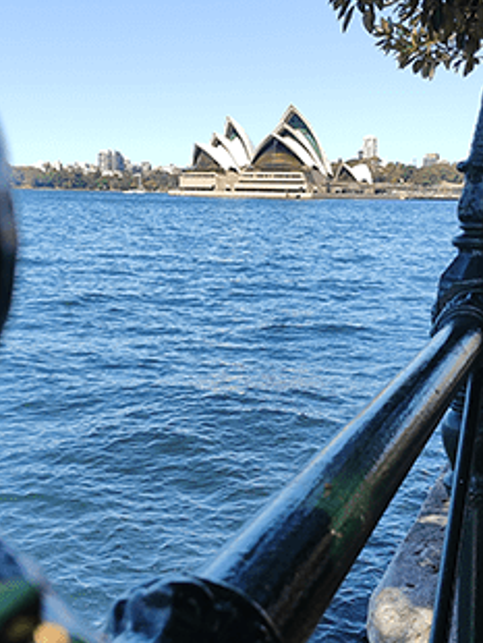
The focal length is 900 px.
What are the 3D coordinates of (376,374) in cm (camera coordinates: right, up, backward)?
(296, -116, -1998)

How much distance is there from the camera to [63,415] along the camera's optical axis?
16400 mm

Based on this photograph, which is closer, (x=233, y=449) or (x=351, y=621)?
(x=351, y=621)

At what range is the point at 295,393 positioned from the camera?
1845 cm

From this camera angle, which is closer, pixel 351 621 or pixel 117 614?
pixel 117 614

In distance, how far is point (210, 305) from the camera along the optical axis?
104 ft

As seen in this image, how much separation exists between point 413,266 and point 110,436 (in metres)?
35.2

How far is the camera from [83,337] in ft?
81.8

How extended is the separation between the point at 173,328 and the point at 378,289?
508 inches

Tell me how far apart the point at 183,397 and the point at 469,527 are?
53.6 feet

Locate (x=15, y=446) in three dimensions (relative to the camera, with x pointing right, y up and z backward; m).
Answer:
(-3.64, -2.01, -14.31)

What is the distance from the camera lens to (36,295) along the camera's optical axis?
3399cm

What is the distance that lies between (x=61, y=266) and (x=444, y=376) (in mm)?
45705

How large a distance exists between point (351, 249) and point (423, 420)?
5734cm

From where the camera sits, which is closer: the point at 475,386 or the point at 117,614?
the point at 117,614

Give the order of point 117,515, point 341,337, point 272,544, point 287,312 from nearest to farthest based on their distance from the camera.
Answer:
point 272,544, point 117,515, point 341,337, point 287,312

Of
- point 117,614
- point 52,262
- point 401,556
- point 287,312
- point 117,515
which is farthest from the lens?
point 52,262

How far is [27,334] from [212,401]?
981 centimetres

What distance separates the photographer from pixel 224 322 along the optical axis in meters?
27.8

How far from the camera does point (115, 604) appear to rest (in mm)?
448

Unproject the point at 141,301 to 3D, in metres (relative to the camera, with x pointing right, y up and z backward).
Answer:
(-3.65, 0.73, -32.60)

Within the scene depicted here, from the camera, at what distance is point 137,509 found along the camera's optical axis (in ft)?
37.9

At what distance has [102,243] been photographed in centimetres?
6045
